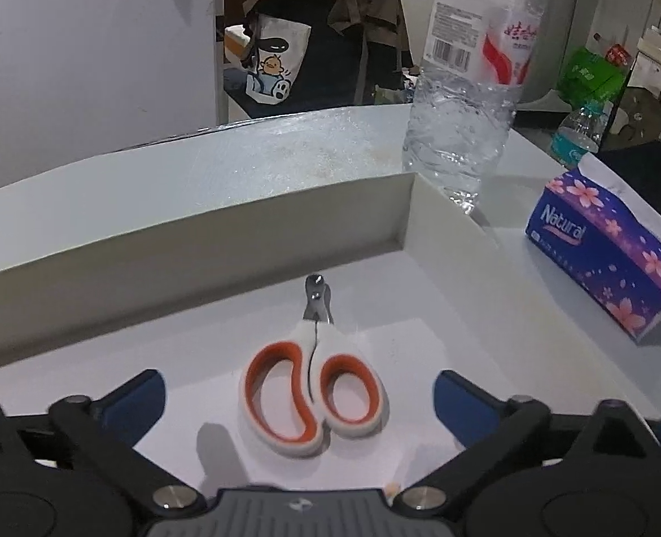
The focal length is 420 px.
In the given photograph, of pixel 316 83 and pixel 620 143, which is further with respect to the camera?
pixel 620 143

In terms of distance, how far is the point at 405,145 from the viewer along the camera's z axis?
0.285 metres

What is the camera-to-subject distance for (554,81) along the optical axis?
1449 millimetres

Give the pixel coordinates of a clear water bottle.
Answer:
[475, 52]

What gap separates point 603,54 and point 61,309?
1926 mm

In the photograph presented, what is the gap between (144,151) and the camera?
310 millimetres

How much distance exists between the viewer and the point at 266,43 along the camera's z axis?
906 millimetres

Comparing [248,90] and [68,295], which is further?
[248,90]

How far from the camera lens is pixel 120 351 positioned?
7.26 inches

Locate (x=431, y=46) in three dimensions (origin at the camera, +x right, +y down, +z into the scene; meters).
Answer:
(0.064, -0.136, 0.228)

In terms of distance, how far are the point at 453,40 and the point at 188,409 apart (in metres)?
0.239

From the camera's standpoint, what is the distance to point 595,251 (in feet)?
0.783

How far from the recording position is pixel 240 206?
0.639 ft

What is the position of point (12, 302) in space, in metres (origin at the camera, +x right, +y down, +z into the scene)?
(-0.148, 0.015, 0.156)

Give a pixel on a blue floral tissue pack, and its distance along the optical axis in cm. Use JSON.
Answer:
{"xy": [609, 254], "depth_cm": 22.9}

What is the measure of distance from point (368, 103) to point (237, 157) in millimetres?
930

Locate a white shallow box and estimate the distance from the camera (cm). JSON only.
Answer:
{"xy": [141, 247], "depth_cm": 18.0}

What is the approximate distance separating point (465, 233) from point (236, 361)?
132 mm

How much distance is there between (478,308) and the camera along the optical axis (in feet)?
0.701

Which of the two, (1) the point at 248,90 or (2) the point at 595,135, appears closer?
(1) the point at 248,90
